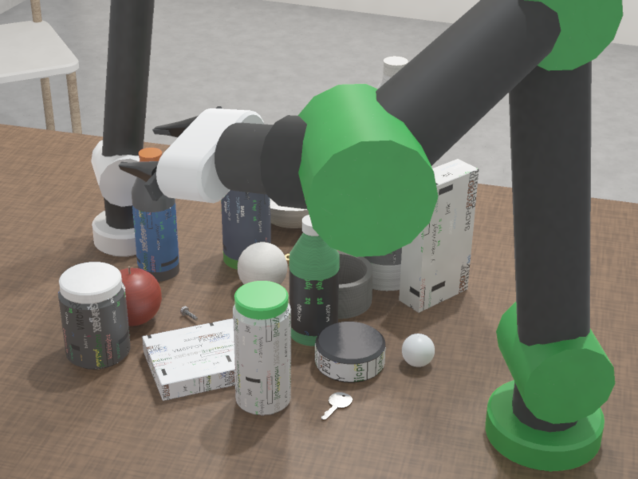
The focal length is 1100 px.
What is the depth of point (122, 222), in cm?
154.6
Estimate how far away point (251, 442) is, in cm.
121.8
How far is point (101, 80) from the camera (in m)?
4.224
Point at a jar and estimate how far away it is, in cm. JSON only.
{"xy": [94, 315], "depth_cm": 128.4}
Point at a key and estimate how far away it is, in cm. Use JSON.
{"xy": [337, 403], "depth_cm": 127.3}
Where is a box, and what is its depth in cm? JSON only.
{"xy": [191, 358], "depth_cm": 131.0}
